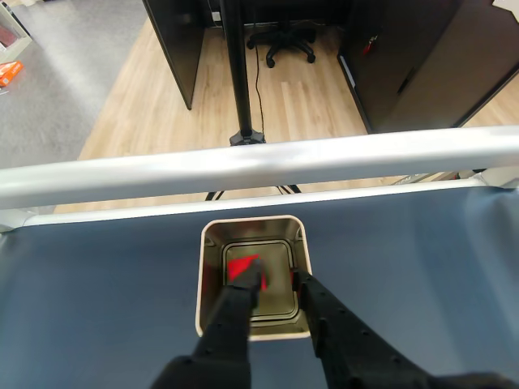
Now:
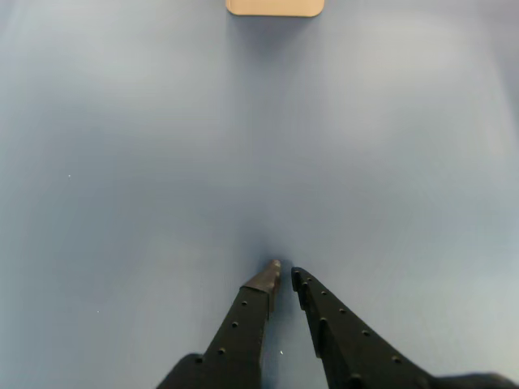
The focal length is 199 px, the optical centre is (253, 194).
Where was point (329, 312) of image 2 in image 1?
on the gripper
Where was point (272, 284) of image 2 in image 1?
on the gripper
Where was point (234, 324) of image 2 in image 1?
on the gripper
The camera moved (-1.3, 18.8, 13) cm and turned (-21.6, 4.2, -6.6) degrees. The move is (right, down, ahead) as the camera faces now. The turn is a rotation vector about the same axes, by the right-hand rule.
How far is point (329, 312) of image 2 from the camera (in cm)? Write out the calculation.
In image 1: it moves with the camera, so can't triangulate
Depth ~ 8.2 cm
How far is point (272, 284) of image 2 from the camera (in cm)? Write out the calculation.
In image 1: it moves with the camera, so can't triangulate
Depth ~ 10.2 cm
